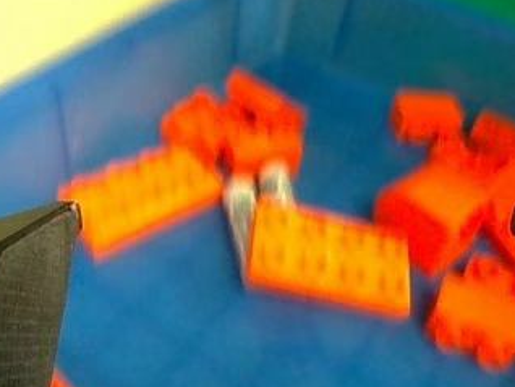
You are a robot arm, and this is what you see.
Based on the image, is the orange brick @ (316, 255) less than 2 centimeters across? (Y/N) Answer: N
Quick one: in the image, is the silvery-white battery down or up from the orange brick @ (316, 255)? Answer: Up
